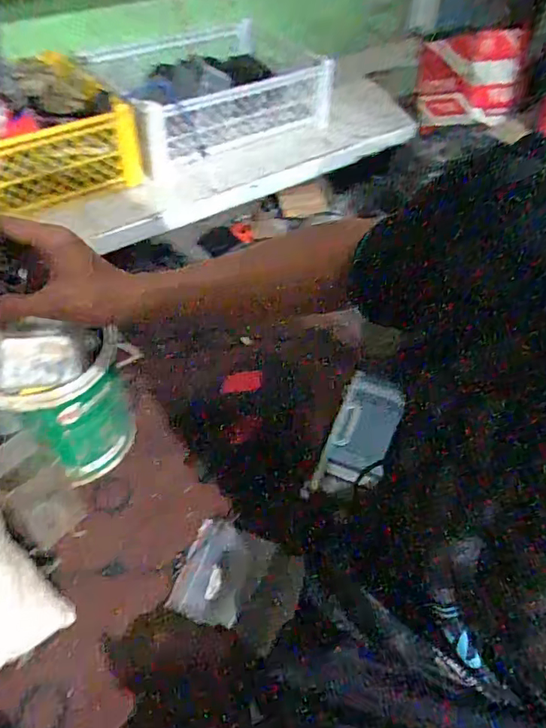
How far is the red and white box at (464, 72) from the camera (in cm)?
104.4
